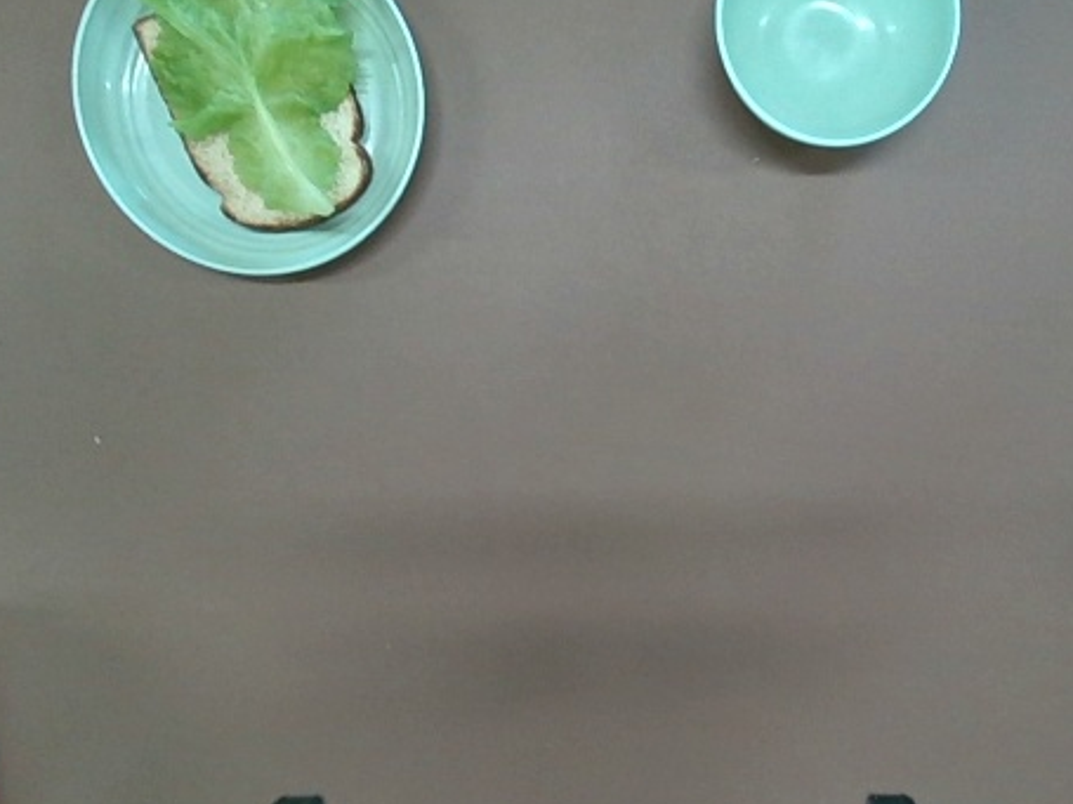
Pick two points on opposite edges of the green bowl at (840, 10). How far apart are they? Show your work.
True size ≈ 13.5 cm
Opposite edges: (715, 21), (958, 21)
Size in the image = 958 - 715 = 243 px
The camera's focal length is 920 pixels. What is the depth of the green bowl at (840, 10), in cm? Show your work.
Distance = focal length * true size / size in the image = 920 * 13.5 / 243 = 51.1 cm
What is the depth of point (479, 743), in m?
0.614
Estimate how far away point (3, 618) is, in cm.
59.1
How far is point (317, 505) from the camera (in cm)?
58.5
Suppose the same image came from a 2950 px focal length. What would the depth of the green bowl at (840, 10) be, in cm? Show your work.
Distance = focal length * true size / size in the image = 2950 * 13.5 / 243 = 163.9 cm
